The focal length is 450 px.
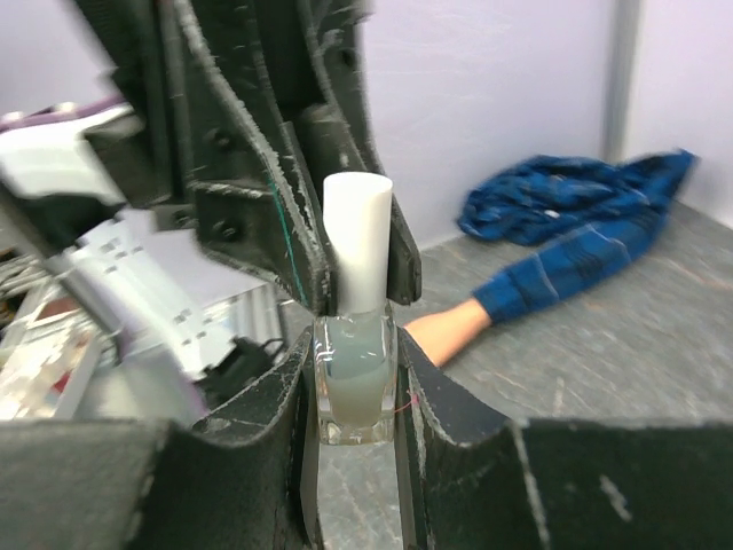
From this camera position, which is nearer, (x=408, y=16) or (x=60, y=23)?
(x=60, y=23)

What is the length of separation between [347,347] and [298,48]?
97mm

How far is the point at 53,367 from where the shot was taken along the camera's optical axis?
0.721 metres

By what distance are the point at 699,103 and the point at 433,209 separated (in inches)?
17.67

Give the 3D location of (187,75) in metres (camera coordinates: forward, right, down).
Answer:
(0.133, -0.053, -0.060)

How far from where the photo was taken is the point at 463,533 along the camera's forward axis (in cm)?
6.3

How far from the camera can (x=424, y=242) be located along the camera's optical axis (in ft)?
2.784

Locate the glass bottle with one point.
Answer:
[356, 390]

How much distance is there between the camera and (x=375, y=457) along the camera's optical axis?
0.541m

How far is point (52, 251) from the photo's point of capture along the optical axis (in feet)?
1.429

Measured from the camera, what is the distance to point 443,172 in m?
0.833

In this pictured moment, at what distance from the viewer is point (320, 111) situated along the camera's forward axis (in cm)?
13.6

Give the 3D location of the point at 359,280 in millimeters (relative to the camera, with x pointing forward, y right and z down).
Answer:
(103, -1, 1)

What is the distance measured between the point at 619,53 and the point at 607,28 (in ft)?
0.154

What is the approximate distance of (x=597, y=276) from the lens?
2.112ft

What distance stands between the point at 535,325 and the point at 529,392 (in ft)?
0.368

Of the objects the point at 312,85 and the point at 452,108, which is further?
the point at 452,108
